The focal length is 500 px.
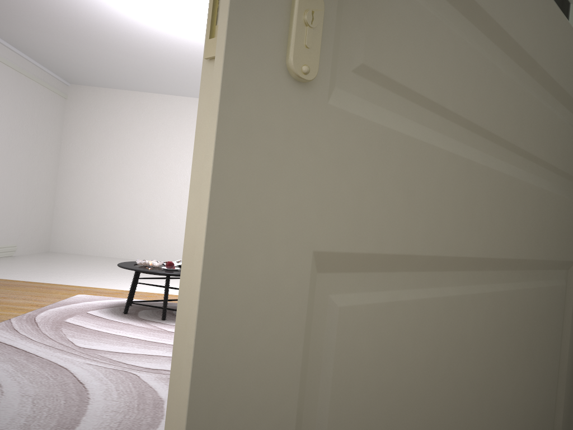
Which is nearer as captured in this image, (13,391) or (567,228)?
(567,228)

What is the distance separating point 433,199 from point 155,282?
6672 millimetres

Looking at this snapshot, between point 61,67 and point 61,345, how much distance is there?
6.51 meters

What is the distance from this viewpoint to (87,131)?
31.1ft

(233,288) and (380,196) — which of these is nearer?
(233,288)

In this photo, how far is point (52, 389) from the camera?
8.37 feet

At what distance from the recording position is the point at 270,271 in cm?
38

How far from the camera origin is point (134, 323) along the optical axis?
4167mm

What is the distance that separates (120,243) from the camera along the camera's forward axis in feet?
31.1

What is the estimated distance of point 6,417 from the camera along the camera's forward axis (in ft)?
7.17

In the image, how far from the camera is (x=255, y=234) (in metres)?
0.36

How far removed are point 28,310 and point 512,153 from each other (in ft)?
15.1

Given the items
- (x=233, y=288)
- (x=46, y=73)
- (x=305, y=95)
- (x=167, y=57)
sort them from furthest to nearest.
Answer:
(x=46, y=73) > (x=167, y=57) > (x=305, y=95) > (x=233, y=288)

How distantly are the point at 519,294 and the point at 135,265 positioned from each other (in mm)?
4448

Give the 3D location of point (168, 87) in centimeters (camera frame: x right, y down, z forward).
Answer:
(-250, -232, 899)

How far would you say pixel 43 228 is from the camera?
9.07 m

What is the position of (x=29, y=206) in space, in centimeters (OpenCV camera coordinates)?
(-474, -15, 851)

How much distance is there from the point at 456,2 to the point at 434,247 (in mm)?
293

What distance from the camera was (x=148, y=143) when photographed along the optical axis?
375 inches

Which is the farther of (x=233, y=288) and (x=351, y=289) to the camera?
(x=351, y=289)

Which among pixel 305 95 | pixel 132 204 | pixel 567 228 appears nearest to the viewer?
pixel 305 95

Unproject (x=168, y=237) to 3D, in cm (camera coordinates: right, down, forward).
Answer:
(-264, 42, 952)

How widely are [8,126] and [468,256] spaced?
8577mm
